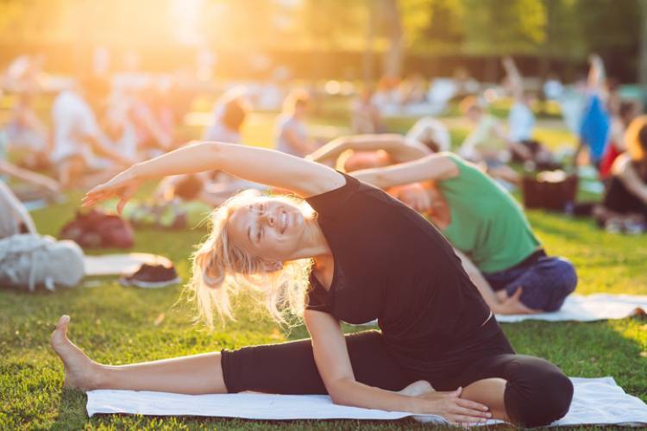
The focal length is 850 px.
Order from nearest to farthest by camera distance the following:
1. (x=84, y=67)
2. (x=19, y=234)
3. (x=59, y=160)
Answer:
(x=19, y=234), (x=59, y=160), (x=84, y=67)

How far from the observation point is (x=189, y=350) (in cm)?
483

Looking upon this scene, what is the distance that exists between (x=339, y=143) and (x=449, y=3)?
126ft

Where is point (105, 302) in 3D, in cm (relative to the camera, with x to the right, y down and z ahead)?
(-148, 59, 577)

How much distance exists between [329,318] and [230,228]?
566 millimetres

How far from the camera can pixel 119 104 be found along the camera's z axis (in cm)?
1363

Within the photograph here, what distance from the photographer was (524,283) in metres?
5.41

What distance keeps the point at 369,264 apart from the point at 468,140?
10293mm

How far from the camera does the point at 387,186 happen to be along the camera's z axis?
15.1 feet

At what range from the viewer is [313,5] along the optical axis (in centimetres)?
3534

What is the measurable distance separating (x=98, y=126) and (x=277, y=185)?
1058 centimetres

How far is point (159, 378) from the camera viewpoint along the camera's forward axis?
387 cm

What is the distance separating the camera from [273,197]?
3.48 meters

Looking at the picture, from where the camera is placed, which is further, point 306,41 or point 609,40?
point 306,41

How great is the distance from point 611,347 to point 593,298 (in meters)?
1.11

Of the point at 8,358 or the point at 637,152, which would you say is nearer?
the point at 8,358

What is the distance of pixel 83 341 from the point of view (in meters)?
4.87

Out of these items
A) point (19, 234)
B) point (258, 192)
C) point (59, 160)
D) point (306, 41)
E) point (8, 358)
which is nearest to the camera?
point (258, 192)

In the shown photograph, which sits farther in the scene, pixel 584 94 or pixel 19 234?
pixel 584 94

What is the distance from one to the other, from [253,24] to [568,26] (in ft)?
44.7

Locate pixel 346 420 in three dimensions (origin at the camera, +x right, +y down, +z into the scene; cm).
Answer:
(10, 86, 357)

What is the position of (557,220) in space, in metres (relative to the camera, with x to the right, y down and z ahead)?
(2.69, 0.05, 9.75)

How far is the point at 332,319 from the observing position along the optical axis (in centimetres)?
356
